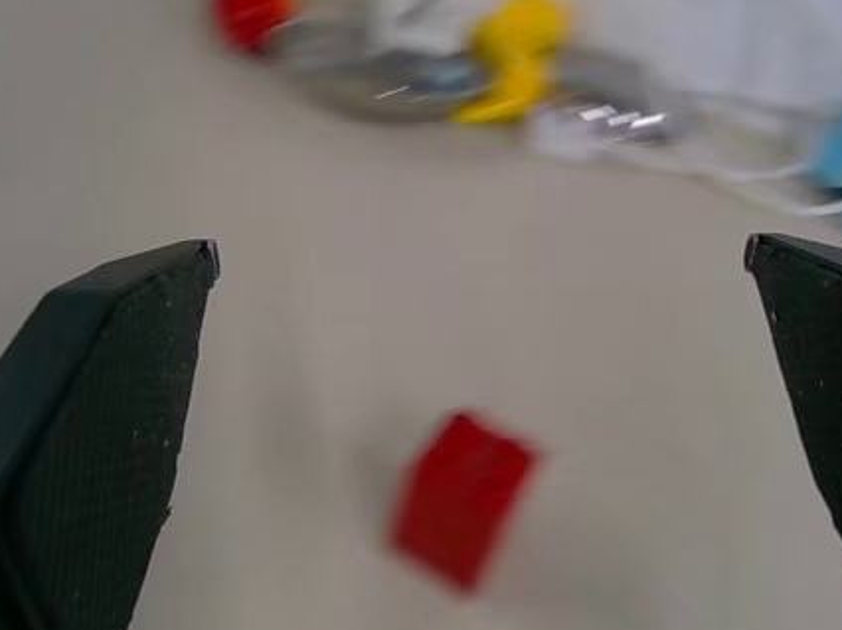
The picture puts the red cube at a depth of 215 millimetres.
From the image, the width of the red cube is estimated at 32 millimetres.
